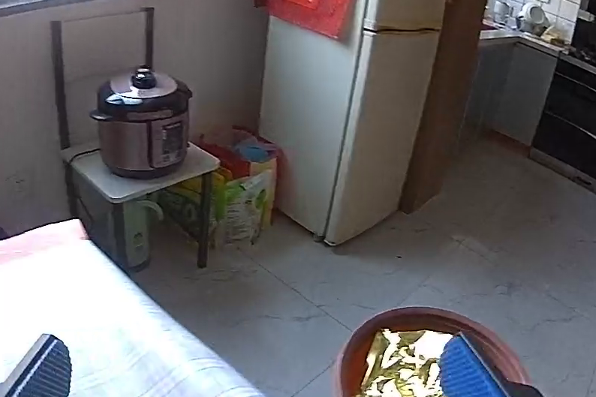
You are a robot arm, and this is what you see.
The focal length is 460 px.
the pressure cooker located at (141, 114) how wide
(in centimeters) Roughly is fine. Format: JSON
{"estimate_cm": 27}
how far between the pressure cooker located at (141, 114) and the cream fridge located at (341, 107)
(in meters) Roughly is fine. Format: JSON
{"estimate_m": 0.69}
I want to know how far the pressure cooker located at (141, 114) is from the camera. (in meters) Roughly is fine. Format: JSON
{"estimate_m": 1.18}
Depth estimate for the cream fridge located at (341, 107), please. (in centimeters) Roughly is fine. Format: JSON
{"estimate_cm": 152}
